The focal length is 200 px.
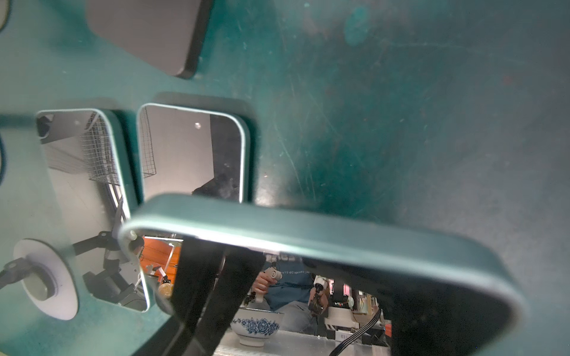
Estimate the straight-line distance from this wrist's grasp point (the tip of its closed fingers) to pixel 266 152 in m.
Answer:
0.066

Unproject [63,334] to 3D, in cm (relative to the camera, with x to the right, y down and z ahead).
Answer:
(-24.6, 16.0, 21.2)

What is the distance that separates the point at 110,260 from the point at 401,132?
0.226 m

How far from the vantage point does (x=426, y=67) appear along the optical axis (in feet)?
0.290

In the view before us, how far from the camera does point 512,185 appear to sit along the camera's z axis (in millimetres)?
89

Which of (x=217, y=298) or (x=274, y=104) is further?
(x=274, y=104)

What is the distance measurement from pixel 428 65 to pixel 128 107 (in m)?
0.175

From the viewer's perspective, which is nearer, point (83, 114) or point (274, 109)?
point (274, 109)

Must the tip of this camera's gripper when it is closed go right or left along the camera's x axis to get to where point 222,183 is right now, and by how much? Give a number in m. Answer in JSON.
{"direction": "left", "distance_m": 0.042}

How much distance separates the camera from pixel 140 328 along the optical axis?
17.8cm

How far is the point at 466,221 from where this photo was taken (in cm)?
9.7

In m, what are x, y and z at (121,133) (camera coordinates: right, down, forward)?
(-0.115, -0.023, 0.132)

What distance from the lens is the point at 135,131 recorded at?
0.135 m

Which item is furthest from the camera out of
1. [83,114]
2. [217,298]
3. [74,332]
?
[74,332]

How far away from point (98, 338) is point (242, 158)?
247mm

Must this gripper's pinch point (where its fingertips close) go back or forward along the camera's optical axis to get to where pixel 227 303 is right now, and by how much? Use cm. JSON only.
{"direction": "back", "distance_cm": 2.3}

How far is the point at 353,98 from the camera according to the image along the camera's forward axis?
3.86 inches

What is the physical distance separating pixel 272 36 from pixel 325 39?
27 mm

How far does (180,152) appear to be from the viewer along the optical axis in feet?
0.397

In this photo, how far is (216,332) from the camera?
77 millimetres

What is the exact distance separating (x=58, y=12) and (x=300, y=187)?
0.189m

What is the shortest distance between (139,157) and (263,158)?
9.2 centimetres

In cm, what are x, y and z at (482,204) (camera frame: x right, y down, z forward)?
(8.7, 1.5, 9.4)

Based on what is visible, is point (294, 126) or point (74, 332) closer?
point (294, 126)

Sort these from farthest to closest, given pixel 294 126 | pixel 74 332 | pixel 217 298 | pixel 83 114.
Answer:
pixel 74 332 > pixel 83 114 > pixel 294 126 > pixel 217 298

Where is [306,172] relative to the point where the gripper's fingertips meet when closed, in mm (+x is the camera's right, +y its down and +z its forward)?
(7, -50, 17)

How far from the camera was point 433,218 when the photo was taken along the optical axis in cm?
10.0
